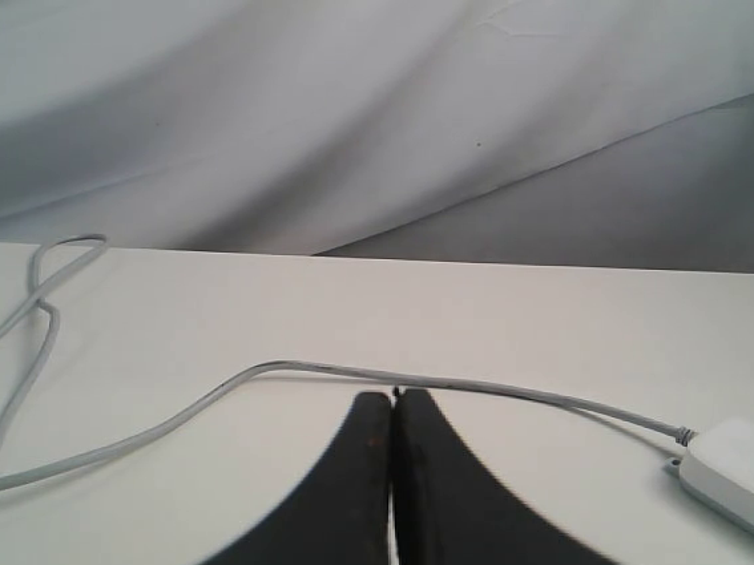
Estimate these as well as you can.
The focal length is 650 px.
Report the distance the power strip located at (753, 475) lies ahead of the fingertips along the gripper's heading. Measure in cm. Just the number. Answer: 21.9
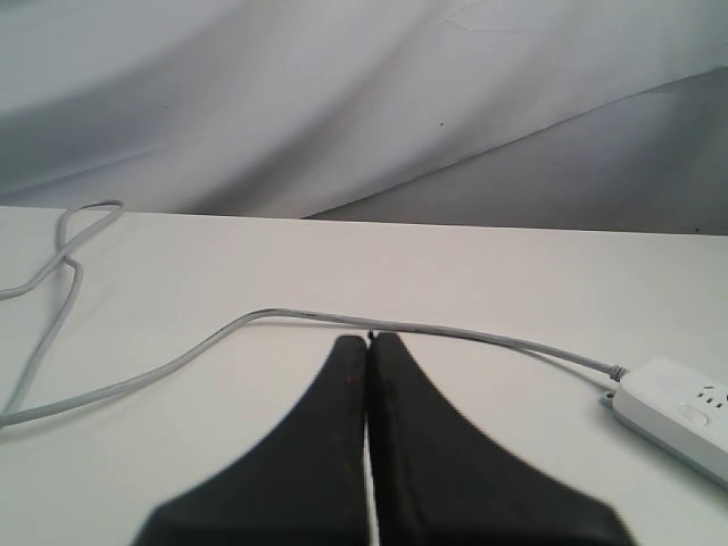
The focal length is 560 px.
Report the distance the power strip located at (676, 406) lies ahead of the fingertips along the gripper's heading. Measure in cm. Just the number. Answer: 21.9
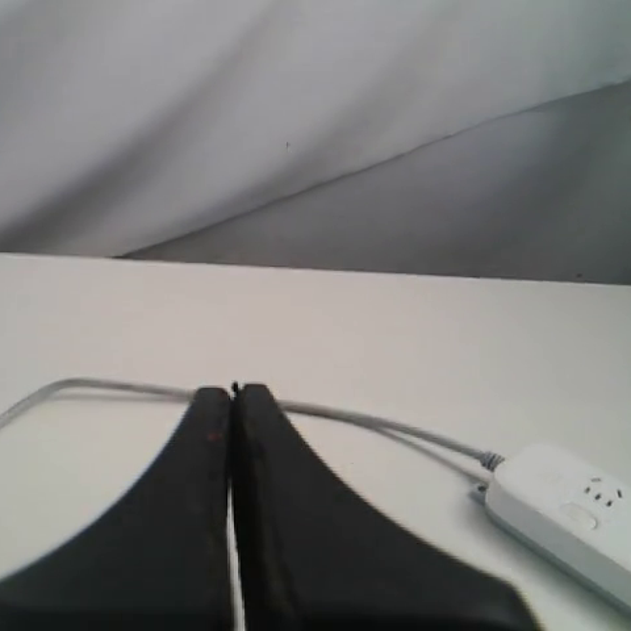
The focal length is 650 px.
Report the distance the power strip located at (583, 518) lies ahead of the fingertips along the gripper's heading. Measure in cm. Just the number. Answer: 19.4
